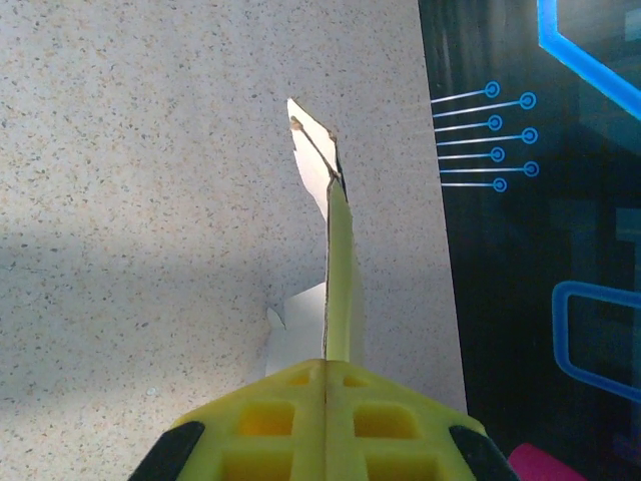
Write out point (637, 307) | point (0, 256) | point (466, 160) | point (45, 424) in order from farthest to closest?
point (466, 160)
point (637, 307)
point (45, 424)
point (0, 256)

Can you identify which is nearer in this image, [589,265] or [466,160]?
[589,265]

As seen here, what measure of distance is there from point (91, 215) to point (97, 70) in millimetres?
113

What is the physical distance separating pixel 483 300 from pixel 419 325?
0.318 ft

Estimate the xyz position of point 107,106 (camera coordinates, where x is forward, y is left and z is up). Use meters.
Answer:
(0.306, 0.169, 0.106)

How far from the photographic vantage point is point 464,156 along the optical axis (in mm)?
495

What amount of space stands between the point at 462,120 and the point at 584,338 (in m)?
0.294

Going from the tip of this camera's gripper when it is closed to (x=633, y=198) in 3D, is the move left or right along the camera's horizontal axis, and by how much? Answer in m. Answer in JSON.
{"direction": "right", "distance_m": 0.295}

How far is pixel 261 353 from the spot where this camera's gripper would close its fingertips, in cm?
33.8

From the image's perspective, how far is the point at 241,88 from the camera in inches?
14.34

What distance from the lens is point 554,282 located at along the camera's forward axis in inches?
17.87

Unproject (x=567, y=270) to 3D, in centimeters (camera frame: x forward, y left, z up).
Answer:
(43.7, -28.0, -3.4)

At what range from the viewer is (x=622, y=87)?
34.4cm

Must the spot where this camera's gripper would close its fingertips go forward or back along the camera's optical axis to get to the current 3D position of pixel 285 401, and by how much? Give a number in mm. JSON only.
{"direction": "back", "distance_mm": 22}

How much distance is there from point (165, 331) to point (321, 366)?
30.9cm

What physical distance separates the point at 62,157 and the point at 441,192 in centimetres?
43.9

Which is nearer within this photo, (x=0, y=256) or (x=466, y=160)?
(x=0, y=256)

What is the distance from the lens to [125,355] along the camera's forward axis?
13.30 inches

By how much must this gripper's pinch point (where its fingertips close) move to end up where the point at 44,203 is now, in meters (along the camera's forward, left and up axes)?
(0.198, 0.210, 0.061)

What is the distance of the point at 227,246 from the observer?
37.8cm

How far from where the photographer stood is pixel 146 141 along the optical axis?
1.066 ft

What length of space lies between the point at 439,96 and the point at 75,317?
462 mm

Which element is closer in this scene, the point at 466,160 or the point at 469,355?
the point at 466,160

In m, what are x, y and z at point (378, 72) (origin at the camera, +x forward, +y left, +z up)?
(0.451, -0.067, 0.194)

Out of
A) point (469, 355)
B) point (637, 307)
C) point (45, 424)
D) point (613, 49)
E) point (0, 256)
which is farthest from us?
point (469, 355)

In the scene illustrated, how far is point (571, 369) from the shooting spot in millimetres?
474

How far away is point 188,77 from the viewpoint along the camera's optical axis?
0.337m
